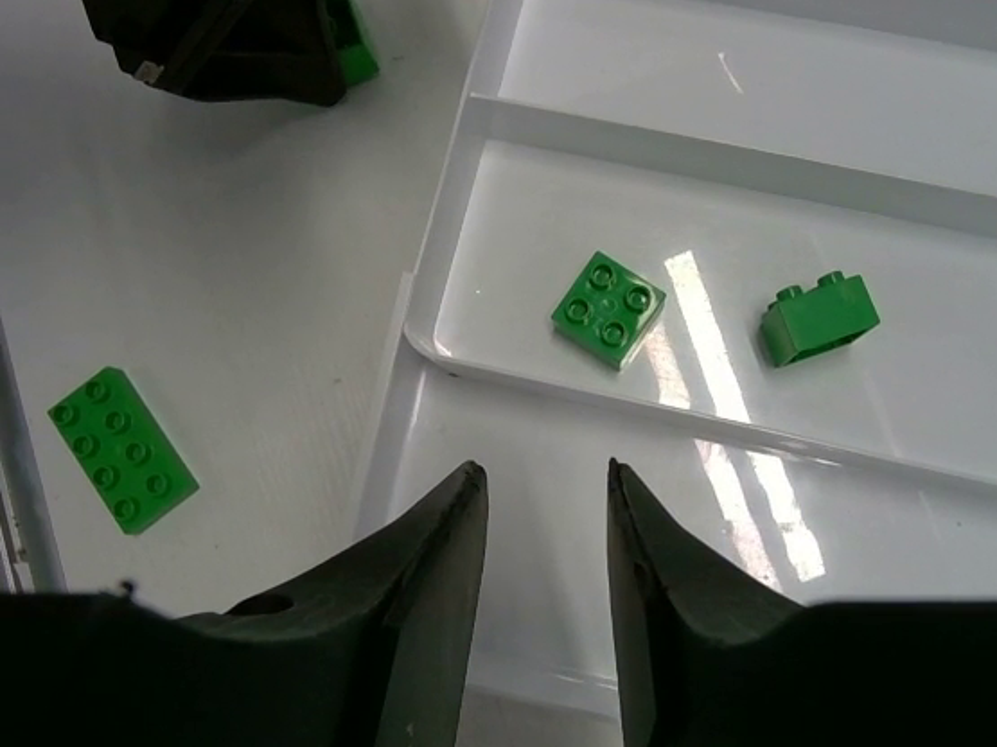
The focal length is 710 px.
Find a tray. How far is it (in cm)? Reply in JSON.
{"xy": [751, 139], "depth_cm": 29.0}
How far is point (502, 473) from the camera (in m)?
0.280
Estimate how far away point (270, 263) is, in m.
0.300
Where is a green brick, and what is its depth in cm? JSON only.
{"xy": [130, 462], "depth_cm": 28.0}
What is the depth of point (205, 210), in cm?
30.5
